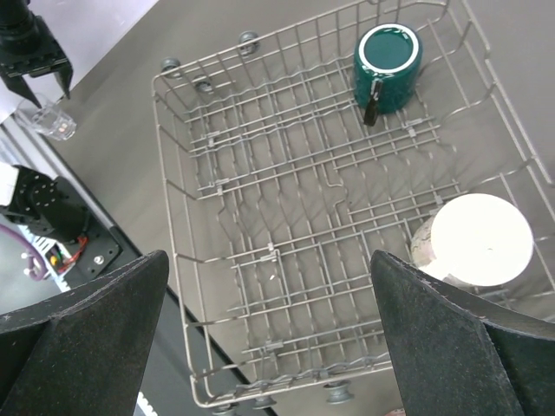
point (x=155, y=148) to point (x=523, y=150) depth separation: 126 mm
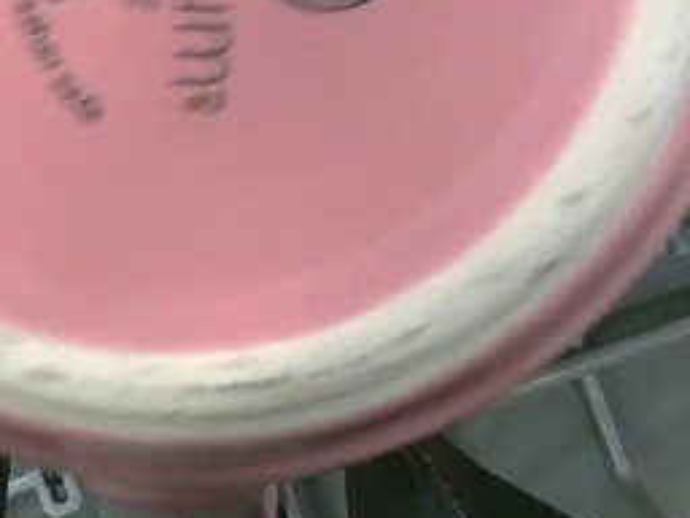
point (x=516, y=419) to point (x=289, y=319) depth separation: 127 mm
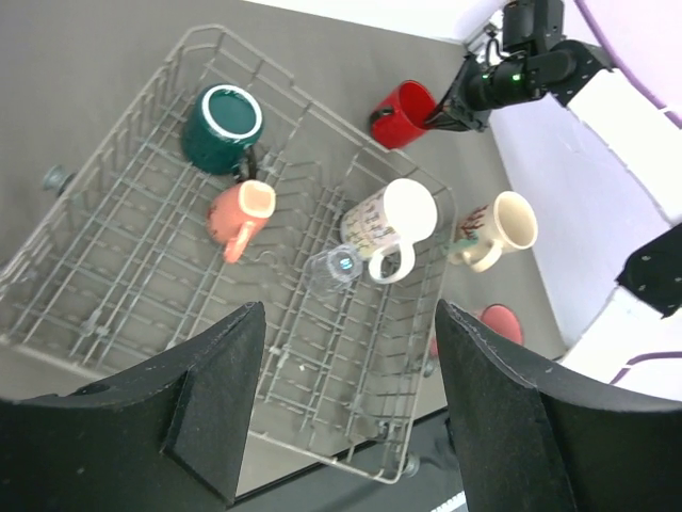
point (x=548, y=166) to point (x=78, y=92) depth separation: 370 mm
